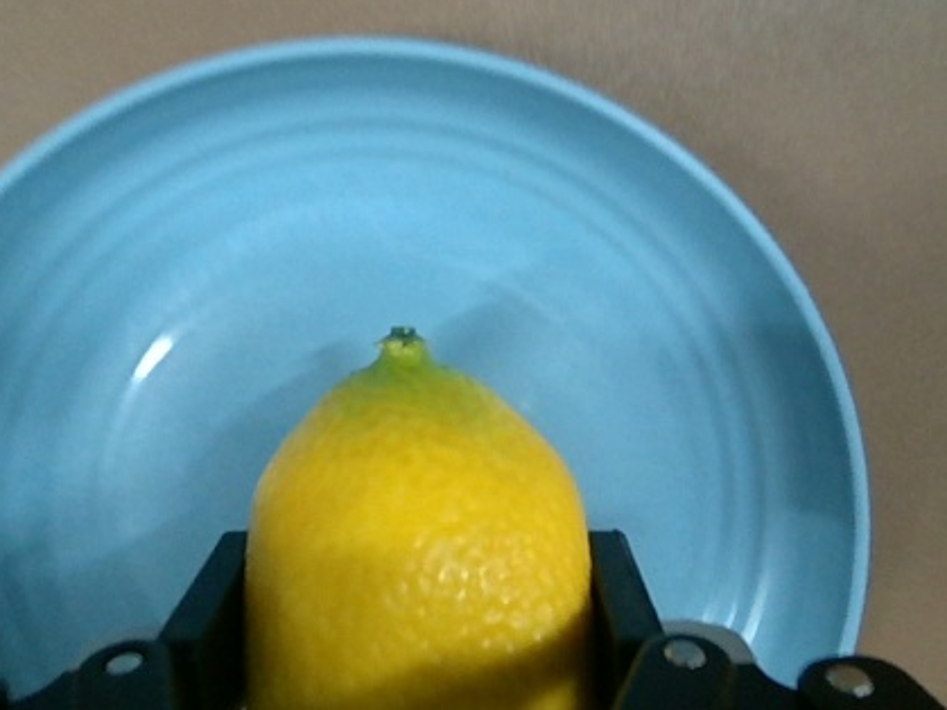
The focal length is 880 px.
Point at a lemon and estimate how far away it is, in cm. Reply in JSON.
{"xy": [419, 568], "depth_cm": 12.0}
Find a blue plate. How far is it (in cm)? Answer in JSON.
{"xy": [93, 365], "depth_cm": 17.0}
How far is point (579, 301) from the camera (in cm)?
17.6
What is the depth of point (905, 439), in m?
0.196
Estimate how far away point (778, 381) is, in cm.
17.3
